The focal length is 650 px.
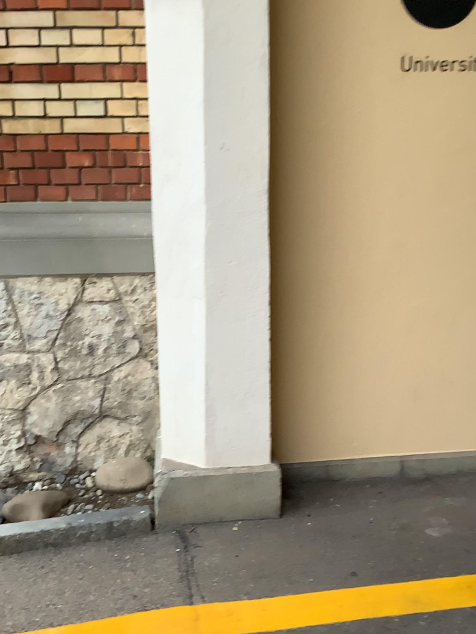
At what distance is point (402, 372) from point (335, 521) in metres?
0.71

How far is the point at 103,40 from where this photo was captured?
2.63m

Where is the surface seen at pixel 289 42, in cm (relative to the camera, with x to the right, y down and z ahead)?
(20, -107, 247)

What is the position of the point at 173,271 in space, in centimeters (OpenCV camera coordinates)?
(-25, -17, 247)

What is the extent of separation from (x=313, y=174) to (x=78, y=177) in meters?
1.01

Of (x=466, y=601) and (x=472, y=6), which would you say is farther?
(x=472, y=6)

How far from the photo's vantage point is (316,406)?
9.35 feet

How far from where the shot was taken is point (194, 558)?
2.37 metres

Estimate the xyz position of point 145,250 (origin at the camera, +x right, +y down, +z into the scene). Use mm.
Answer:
(-399, -289, 2791)

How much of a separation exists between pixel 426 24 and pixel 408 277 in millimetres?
1016

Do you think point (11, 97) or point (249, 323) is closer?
point (249, 323)

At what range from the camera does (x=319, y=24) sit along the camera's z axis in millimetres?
2470

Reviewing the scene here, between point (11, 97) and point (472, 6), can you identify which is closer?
point (472, 6)

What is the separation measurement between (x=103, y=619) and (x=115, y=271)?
4.42 feet

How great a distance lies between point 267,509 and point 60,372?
1.07m

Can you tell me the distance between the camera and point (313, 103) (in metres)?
2.54

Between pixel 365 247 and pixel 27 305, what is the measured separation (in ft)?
4.81

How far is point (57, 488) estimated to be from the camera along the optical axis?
282 cm

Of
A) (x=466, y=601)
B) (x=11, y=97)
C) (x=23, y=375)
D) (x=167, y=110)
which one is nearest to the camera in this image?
(x=466, y=601)

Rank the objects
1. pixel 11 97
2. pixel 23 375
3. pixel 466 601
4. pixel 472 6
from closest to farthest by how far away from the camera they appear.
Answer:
pixel 466 601
pixel 472 6
pixel 11 97
pixel 23 375

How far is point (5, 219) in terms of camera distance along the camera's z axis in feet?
8.95

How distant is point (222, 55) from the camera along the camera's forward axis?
87.3 inches

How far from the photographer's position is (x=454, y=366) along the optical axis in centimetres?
288
